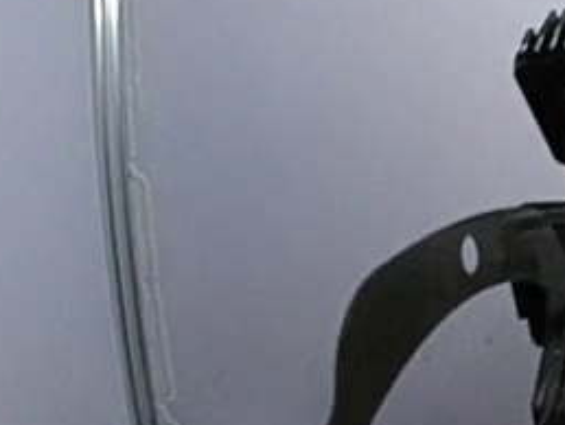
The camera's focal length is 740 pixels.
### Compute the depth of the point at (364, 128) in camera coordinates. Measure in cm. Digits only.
81

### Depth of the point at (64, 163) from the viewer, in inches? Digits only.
36

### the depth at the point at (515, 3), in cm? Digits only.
71

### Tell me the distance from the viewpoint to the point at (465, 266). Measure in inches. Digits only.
6

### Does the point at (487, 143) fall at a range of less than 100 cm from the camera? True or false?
true

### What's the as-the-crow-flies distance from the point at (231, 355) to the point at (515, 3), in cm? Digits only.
55

